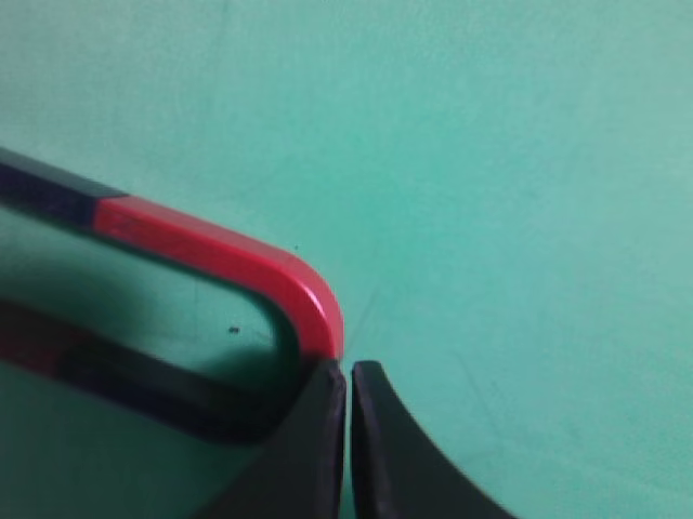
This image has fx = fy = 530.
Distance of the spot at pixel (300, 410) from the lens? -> Roughly 0.090 metres
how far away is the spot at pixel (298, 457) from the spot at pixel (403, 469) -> Roughly 0.015 metres
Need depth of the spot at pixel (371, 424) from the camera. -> Roughly 0.086 metres
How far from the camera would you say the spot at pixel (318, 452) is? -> Roughly 0.079 metres
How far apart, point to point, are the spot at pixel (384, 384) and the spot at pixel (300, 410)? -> Roughly 0.019 metres
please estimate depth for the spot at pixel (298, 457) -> Roughly 0.076 metres
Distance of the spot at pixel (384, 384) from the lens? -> Roughly 0.101 metres
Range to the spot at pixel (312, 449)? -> Roughly 0.079 metres
